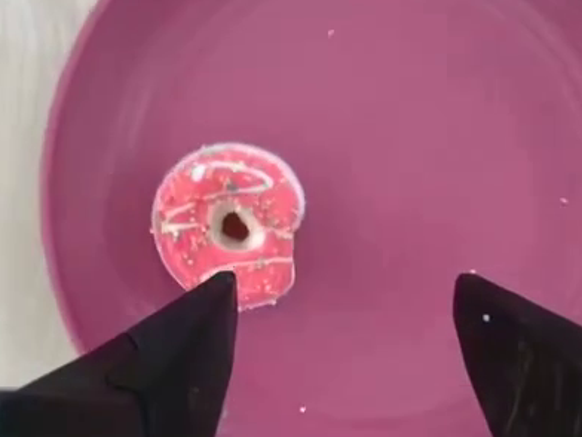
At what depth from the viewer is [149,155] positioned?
15.7 centimetres

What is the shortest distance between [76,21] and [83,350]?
0.112 metres

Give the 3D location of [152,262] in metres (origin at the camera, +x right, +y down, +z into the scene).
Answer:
(-0.046, 0.015, 0.160)

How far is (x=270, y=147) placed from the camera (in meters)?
0.163

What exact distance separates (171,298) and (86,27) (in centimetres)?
8.7

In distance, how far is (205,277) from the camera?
15.0cm

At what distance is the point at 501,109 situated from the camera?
163 millimetres

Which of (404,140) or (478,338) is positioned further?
(404,140)

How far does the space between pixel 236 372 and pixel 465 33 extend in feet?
0.455

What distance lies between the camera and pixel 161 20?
14.8 centimetres

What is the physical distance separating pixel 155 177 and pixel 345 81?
2.79 inches

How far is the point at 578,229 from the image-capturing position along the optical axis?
166mm

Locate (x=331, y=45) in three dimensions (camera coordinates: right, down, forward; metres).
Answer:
(0.014, -0.057, 0.160)

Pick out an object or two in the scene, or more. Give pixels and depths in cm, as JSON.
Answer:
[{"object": "red plate", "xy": [542, 136], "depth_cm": 16.4}]

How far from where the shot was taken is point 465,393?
0.558 ft

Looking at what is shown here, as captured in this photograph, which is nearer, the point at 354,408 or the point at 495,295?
the point at 495,295

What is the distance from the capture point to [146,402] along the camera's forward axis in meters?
0.061

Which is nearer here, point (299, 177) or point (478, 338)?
point (478, 338)
